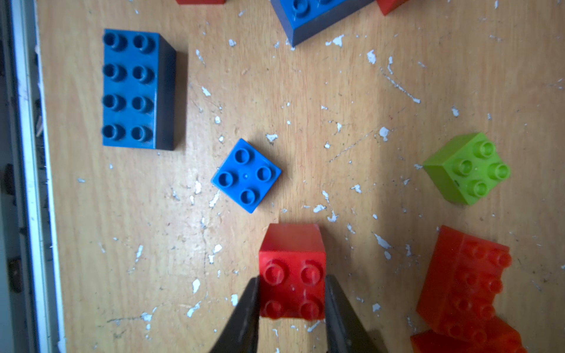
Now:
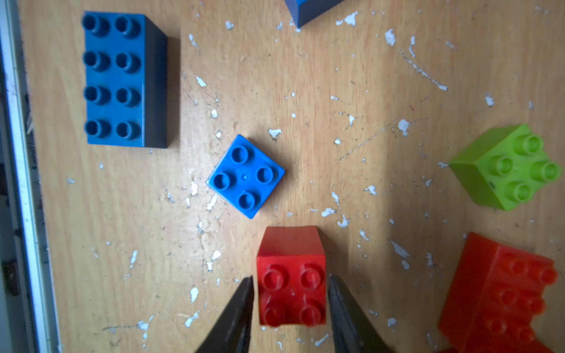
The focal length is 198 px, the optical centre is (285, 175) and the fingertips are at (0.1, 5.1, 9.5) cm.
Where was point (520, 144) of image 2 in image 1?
[478, 148]
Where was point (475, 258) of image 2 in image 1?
[446, 248]
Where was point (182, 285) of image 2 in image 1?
[185, 277]
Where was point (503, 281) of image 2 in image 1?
[467, 266]
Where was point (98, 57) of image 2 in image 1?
[116, 69]
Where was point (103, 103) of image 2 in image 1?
[119, 109]
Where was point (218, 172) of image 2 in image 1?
[222, 171]
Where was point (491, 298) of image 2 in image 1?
[458, 280]
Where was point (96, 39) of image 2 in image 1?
[114, 54]
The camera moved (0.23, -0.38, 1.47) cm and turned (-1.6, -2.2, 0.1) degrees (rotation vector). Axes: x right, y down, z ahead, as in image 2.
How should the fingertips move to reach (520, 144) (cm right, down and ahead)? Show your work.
In image 1: (478, 148)
Lens distortion: small
With the camera's turn undone = (478, 148) rotated by (1.6, 2.2, -0.1) degrees = (494, 141)
Shift in x = 494 - 520 = -26 px
Pixels from centre = 494 - 285 = 209 px
Depth = (focal length * move right - pixels from centre * move ahead) / shift = (198 * 0.23 - 209 * 1.47) / (-26) = (45.54 - 307.23) / (-26) = -261.69 / (-26) = 10.1 cm
Right of the camera = (x - centre x) * depth / focal length = (520 - 285) * 10.1 / 198 = 12.0 cm
Down from the camera = (y - centre y) * depth / focal length = (144 - 175) * 10.1 / 198 = -1.6 cm
Offset = (right, down, depth) - fingertips = (12.0, -1.6, 10.1) - (0.1, 5.1, 9.5) = (11.9, -6.7, 0.6) cm
Would the fingertips close on that exact spot? no
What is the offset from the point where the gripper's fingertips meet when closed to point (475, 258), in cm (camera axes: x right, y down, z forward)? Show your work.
In image 1: (446, 248)
Lens distortion: small
With the camera's turn undone = (446, 248) rotated by (1.6, 2.2, -0.1) degrees = (457, 244)
Shift in x = 457 - 475 = -18 px
Pixels from centre = 457 - 285 = 172 px
Depth = (focal length * move right - pixels from centre * move ahead) / shift = (198 * 0.23 - 172 * 1.47) / (-18) = (45.54 - 252.84) / (-18) = -207.3 / (-18) = 11.5 cm
Right of the camera: about 11.0 cm
Down from the camera: about 4.6 cm
Offset = (right, down, depth) - fingertips = (11.0, 4.6, 11.5) - (0.1, 5.1, 9.5) = (10.9, -0.5, 2.0) cm
Would the fingertips close on that exact spot? no
